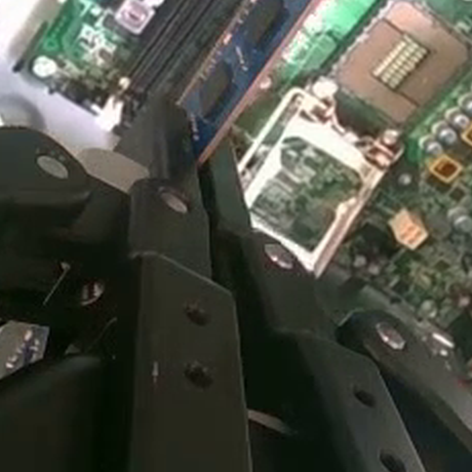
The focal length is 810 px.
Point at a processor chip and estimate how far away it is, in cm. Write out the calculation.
Pixel: (407, 56)
Endpoints: (370, 106), (438, 19)
Span in pixels = √((438 − 370)² + (106 − 19)²) = 110 px
Actual span ≈ 4.1 cm
Depth = focal length × actual span ÷ span in pixels = 810 × 4.1 ÷ 110 = 30.2 cm
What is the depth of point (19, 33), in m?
0.32
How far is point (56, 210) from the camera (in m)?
0.11
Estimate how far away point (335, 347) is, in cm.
9.8
